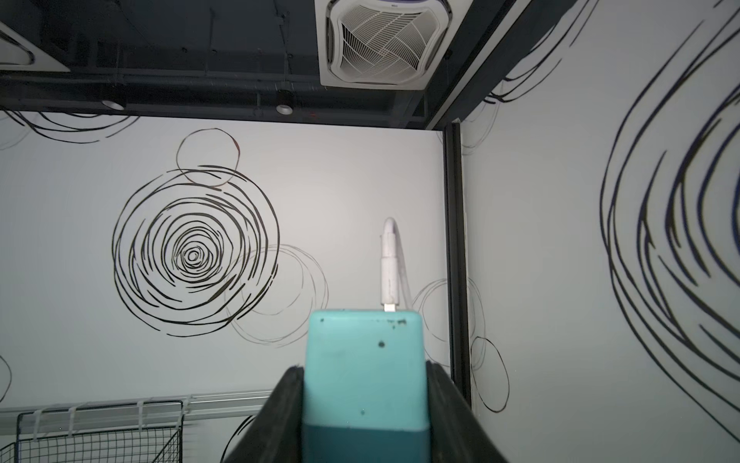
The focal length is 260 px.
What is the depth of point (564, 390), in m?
0.31
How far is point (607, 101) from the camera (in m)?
0.26
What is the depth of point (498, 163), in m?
0.43
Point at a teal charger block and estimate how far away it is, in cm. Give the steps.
Pixel: (366, 406)
Edges: (303, 386), (426, 386)
Size in pixels = 426 - 303 = 123 px
True size ≈ 3.9 cm
Distance = focal length · true size / size in pixels = 260 · 3.9 / 123 = 8.2 cm
